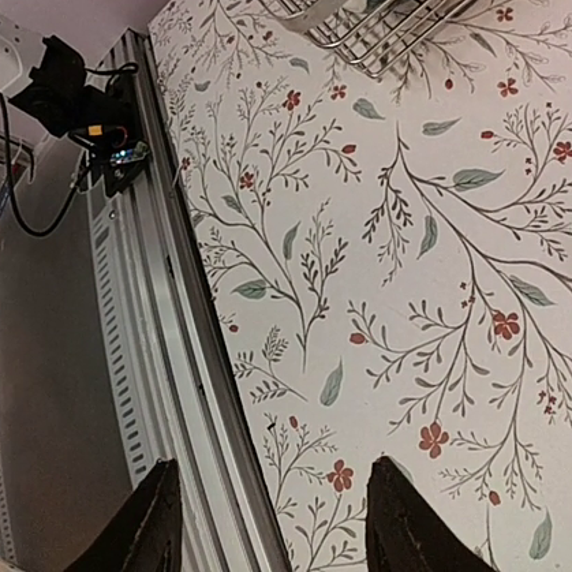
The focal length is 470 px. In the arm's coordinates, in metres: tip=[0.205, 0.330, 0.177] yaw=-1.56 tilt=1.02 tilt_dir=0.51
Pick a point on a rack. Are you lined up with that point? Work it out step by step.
Rack: pixel (389, 40)
Where the gripper would land if it went straight down: (469, 436)
Offset right in the picture ≈ -0.004 m
Offset up in the picture ≈ 0.280 m
Picture right, in the arm's axes = (cos(yaw), sin(yaw)) = (cos(-1.56), sin(-1.56)) = (0.011, -1.000)
Picture up, in the arm's axes = (-sin(yaw), cos(yaw)) = (1.000, 0.011)
Move = offset right × picture right + offset up × picture up = -0.004 × (0.011, -1.000) + 0.280 × (1.000, 0.011) = (0.280, 0.007) m
Target = tip + move = (0.205, 0.330) + (0.280, 0.007) = (0.485, 0.337) m
Distance to move = √(0.280² + 0.007²) = 0.280 m
Lined up (within 0.02 m)? 0.280 ≥ 0.02, so no
